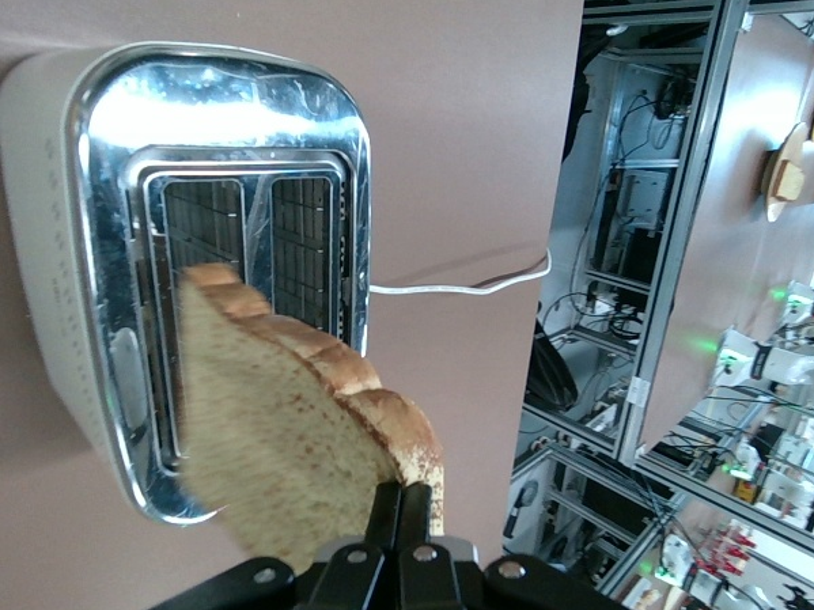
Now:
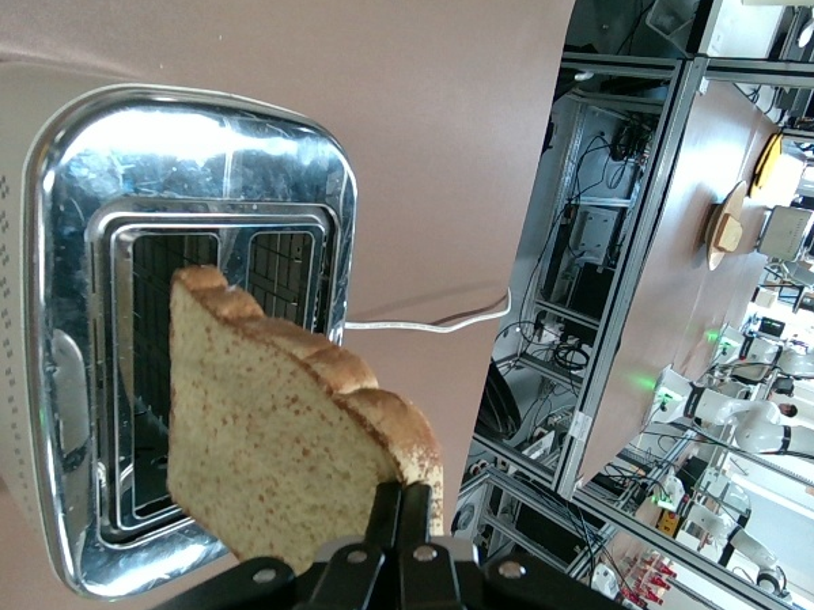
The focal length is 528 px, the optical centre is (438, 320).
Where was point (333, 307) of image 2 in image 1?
[356, 251]
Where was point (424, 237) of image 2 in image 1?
[456, 200]
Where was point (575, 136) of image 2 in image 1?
[615, 98]
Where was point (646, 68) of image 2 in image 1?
[683, 12]
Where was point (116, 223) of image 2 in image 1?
[146, 171]
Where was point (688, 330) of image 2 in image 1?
[750, 289]
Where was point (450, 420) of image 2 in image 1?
[498, 385]
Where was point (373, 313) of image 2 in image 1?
[410, 277]
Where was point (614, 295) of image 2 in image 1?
[664, 256]
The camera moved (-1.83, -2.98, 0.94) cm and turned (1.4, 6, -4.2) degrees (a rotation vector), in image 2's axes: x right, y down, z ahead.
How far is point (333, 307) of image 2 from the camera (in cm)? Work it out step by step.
Same point in image 1: (356, 251)
Lens distortion: small
With the camera's turn undone = (356, 251) rotated by (-1.4, -6, 4.2) degrees = (304, 255)
Disparity in y = 255 - 307 = -52 px
Pixels from centre = 255 - 320 = -65 px
Depth = (focal length * move down - pixels from centre * move ahead) / disparity = (528 * (-2.98) - (-65) * 0.94) / (-52) = (-1573.44 - (-61.1)) / (-52) = -1512.34 / (-52) = 29.1 cm
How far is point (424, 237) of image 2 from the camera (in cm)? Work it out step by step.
Same point in image 1: (456, 200)
Lens distortion: small
With the camera's turn undone = (456, 200) rotated by (-1.4, -6, 4.2) degrees = (409, 213)
Disparity in y = 213 - 237 = -24 px
Pixels from centre = 213 - 320 = -107 px
Depth = (focal length * move down - pixels from centre * move ahead) / disparity = (528 * (-2.98) - (-107) * 0.94) / (-24) = (-1573.44 - (-100.58)) / (-24) = -1472.86 / (-24) = 61.4 cm
